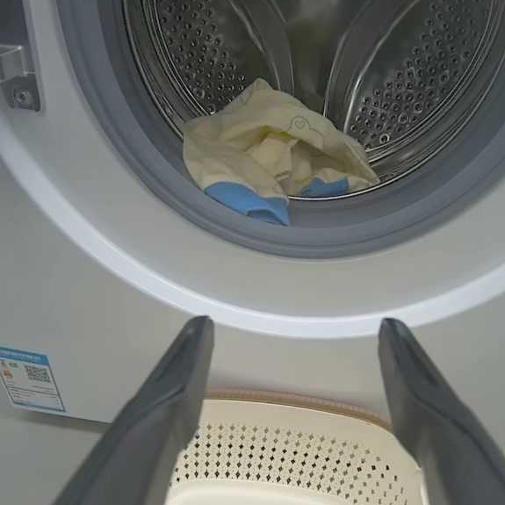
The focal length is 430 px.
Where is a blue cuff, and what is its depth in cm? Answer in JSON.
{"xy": [230, 193], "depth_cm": 36.0}
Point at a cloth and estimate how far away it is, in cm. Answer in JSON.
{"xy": [265, 147], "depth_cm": 43.4}
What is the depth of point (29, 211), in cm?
33.4
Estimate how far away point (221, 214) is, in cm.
35.0
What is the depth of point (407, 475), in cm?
41.0
